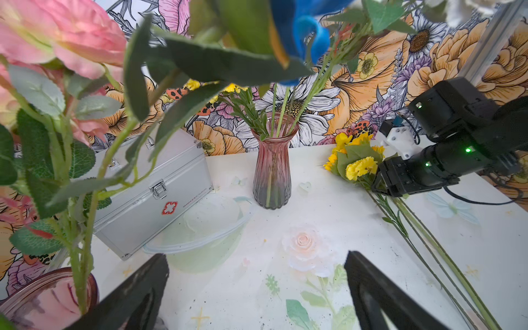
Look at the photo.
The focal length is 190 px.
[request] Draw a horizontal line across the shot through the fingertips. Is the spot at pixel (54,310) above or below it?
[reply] below
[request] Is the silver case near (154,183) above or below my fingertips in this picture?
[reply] above
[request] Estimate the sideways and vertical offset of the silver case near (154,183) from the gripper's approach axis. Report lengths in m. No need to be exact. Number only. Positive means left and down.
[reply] (0.21, 0.13)
